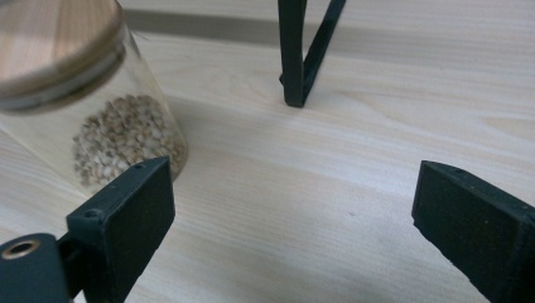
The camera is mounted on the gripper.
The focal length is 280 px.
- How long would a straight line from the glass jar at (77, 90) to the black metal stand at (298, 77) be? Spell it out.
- eleven centimetres
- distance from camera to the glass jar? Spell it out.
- nine centimetres
